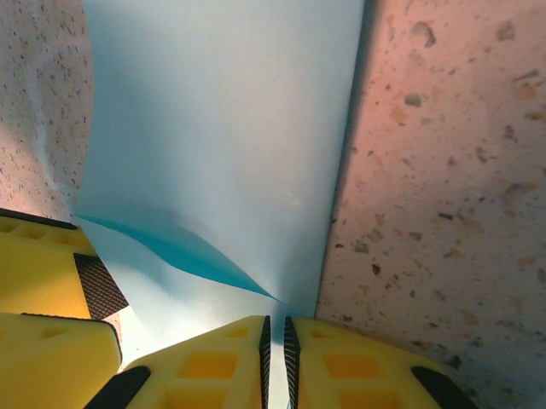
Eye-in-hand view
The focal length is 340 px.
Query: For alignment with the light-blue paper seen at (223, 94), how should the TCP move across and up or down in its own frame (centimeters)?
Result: Left: 1.4 cm and up: 6.1 cm
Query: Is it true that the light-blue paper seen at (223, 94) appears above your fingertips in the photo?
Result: Yes
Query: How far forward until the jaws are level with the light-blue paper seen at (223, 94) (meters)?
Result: 0.019 m
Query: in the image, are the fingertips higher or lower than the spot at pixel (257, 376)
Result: Higher
